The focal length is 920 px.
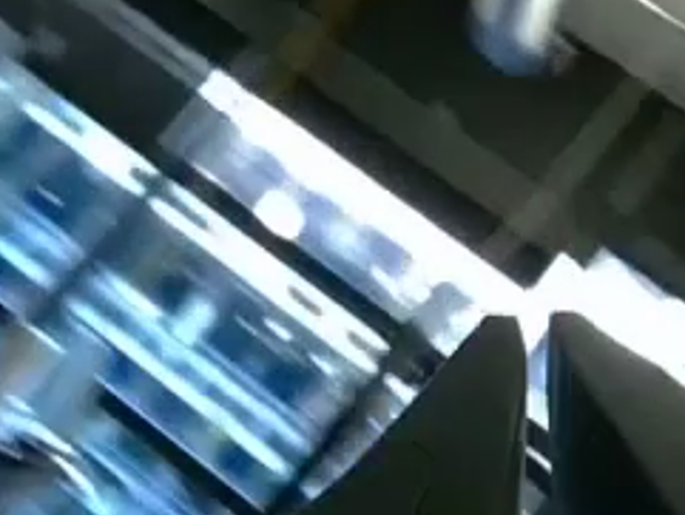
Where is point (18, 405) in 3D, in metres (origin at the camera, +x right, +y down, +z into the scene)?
(-0.860, 0.392, 2.615)

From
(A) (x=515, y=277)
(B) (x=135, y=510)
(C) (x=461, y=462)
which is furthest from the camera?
(B) (x=135, y=510)

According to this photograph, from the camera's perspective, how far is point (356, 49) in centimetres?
291.3

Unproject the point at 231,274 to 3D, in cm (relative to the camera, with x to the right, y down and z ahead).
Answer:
(-34.3, 5.0, 300.8)

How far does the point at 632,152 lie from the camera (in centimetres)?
279.6

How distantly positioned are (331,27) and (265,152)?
1.486ft

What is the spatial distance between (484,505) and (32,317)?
3.078 m

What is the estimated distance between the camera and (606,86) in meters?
2.855

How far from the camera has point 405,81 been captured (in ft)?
9.493

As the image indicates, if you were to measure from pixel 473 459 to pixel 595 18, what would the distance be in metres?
2.712

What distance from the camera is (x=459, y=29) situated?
290.1 centimetres

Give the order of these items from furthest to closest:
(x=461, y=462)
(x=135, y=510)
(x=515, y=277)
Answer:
(x=135, y=510)
(x=515, y=277)
(x=461, y=462)

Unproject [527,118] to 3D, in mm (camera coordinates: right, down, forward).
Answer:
(591, -442, 2861)

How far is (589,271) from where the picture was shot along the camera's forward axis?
2.797 meters

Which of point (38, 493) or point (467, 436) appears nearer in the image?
point (467, 436)

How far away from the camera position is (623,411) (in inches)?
3.02

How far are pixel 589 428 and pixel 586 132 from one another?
2.895 metres

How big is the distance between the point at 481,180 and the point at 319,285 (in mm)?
623

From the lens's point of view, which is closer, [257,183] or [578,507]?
[578,507]

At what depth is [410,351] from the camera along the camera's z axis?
115.16 inches

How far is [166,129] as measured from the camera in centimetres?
301.2

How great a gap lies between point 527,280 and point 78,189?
4.752ft

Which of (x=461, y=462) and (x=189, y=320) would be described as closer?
(x=461, y=462)
